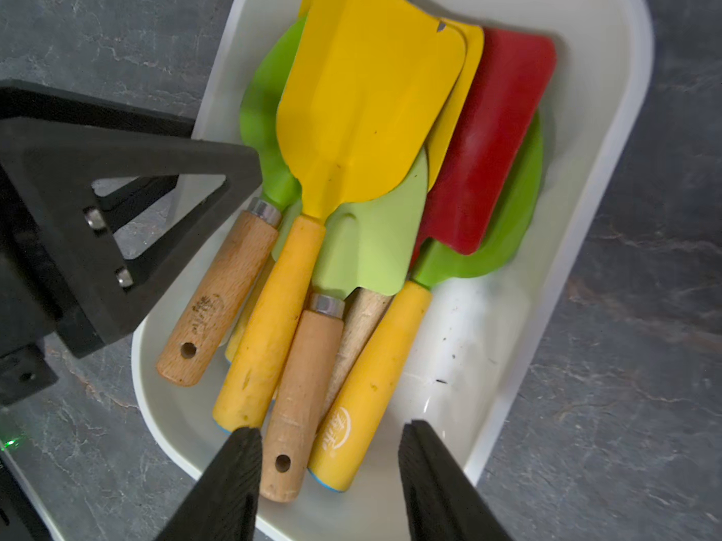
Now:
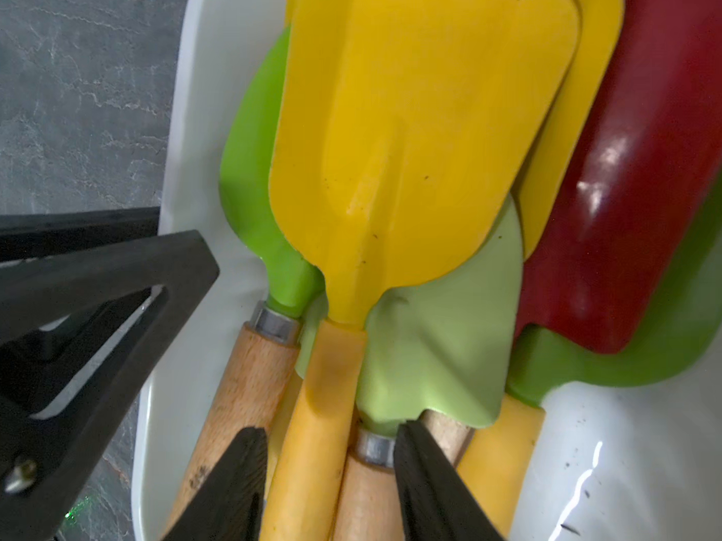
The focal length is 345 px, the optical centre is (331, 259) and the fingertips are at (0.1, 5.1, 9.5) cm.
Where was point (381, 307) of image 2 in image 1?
[337, 216]
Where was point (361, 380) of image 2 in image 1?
[318, 259]
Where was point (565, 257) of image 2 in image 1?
[450, 193]
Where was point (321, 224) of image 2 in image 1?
[305, 151]
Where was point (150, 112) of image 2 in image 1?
[166, 72]
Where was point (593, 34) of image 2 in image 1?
[470, 59]
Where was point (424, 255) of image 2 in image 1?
[368, 182]
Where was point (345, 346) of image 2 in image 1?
[312, 232]
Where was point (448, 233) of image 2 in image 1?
[383, 169]
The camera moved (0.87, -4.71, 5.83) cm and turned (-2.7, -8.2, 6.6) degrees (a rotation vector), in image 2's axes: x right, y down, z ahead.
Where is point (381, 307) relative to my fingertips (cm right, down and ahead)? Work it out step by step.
In image 1: (337, 216)
Lens distortion: small
With the camera's turn undone = (337, 216) rotated by (2.7, 8.2, -6.6) degrees = (381, 195)
Parallax in y = 195 - 307 = -112 px
Pixels from centre = 195 - 259 = -64 px
Depth = (focal length * move down - pixels from centre * move ahead) / parallax = (345 * (-4.71) - (-64) * 5.83) / (-112) = (-1624.95 - (-373.12)) / (-112) = -1251.83 / (-112) = 11.2 cm
Right of the camera ~ 1.6 cm
Down from the camera ~ 1.4 cm
From the fingertips = (right, down, depth) - fingertips = (1.6, 1.4, 11.2) - (0.1, 5.1, 9.5) = (1.5, -3.7, 1.7) cm
Between the fingers? no
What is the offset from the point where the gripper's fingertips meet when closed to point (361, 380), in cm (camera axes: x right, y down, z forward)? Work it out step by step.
In image 1: (318, 259)
Lens distortion: small
With the camera's turn undone = (318, 259) rotated by (2.7, 8.2, -6.6) degrees = (367, 241)
Parallax in y = 241 - 380 = -139 px
Pixels from centre = 241 - 259 = -18 px
Depth = (focal length * move down - pixels from centre * move ahead) / parallax = (345 * (-4.71) - (-18) * 5.83) / (-139) = (-1624.95 - (-104.94)) / (-139) = -1520.01 / (-139) = 10.9 cm
Right of the camera ~ 1.0 cm
Down from the camera ~ 3.6 cm
From the fingertips = (right, down, depth) - fingertips = (1.0, 3.6, 10.9) - (0.1, 5.1, 9.5) = (0.9, -1.5, 1.4) cm
Between the fingers? no
